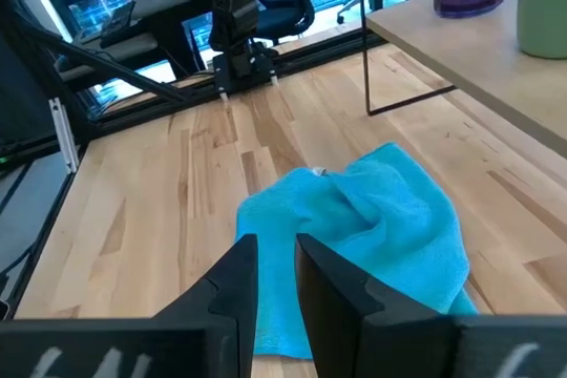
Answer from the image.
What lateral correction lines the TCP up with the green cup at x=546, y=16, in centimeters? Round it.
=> 20 centimeters right
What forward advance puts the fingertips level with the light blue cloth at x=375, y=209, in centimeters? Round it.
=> roughly 20 centimeters
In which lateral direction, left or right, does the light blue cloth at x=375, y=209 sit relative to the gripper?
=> right
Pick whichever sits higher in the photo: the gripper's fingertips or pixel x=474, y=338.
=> the gripper's fingertips
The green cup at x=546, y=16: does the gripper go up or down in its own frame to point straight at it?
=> up
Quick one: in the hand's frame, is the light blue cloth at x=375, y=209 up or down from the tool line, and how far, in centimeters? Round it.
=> 7 centimeters down
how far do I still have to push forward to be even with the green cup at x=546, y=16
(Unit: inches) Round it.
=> roughly 7 inches
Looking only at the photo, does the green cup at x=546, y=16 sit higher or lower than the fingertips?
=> higher
